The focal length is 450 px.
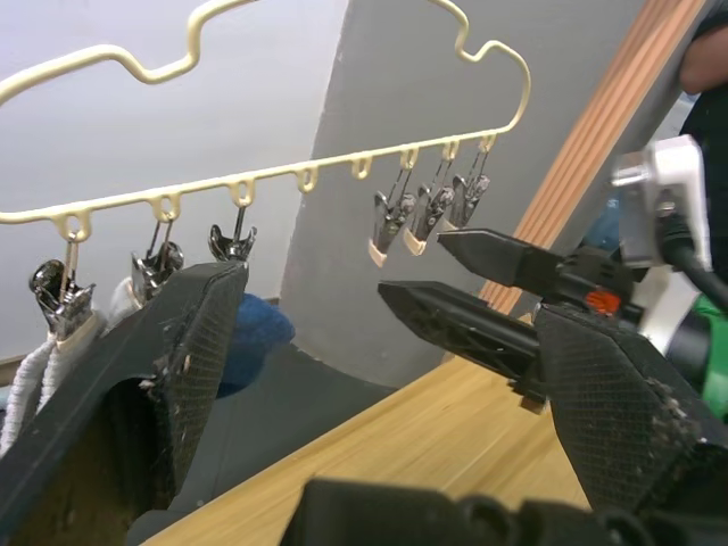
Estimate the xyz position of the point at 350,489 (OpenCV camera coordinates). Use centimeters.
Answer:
(-0.1, 2.3, 4.8)

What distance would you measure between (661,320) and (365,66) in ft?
2.573

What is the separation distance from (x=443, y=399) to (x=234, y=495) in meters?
0.207

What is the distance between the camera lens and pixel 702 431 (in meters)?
0.061

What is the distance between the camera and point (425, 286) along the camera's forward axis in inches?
8.03

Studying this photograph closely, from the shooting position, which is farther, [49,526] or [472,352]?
[472,352]

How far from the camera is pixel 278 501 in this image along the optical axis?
0.295m

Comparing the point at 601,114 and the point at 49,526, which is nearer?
the point at 49,526

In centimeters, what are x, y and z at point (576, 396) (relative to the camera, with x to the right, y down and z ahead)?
(4.1, 2.4, 8.6)

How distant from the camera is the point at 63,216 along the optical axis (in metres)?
0.141

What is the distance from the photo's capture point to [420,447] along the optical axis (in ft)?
1.239

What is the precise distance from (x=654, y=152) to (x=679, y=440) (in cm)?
12.0

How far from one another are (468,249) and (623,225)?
0.251 ft

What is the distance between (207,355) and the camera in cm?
7.5

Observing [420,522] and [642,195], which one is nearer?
[420,522]

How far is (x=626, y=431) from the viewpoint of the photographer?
0.071 meters

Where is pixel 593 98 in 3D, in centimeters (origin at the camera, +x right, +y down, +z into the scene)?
(19.4, -14.9, 37.8)

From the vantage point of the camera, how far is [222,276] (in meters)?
0.085

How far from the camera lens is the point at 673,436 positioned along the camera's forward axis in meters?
0.062

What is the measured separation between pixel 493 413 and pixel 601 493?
37.6cm

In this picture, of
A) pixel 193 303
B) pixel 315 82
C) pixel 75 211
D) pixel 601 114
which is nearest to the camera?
pixel 193 303

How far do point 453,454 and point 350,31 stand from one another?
76.3 centimetres

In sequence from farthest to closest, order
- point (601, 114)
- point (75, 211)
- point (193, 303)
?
1. point (601, 114)
2. point (75, 211)
3. point (193, 303)
